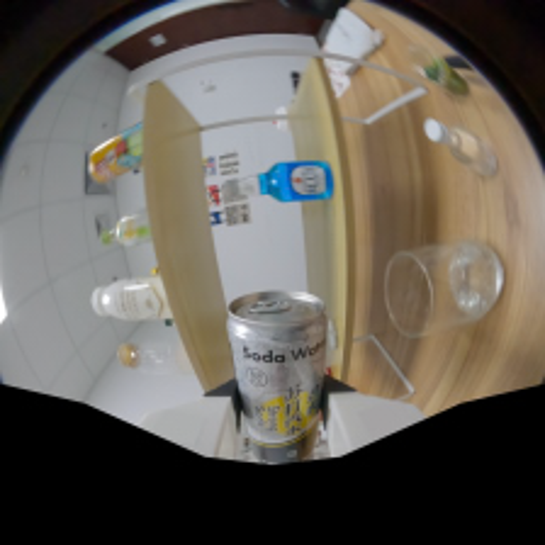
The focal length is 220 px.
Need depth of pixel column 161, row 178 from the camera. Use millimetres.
roughly 167 millimetres
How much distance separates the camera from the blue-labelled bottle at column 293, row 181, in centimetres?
roughly 17.3 centimetres
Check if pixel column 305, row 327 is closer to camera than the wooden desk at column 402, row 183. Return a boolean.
true
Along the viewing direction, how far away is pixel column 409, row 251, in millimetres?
roughly 119 millimetres
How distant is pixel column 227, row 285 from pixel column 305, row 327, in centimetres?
roughly 212.2 centimetres
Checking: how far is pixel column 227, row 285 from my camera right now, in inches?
roughly 84.6 inches
